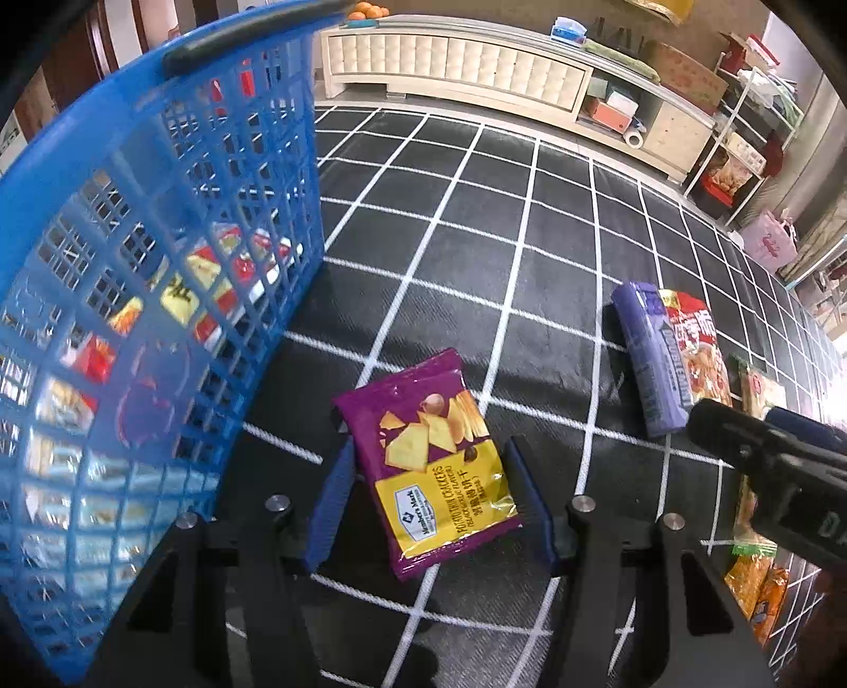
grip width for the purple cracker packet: 0.04 m.
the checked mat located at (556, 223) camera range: 0.18 m.
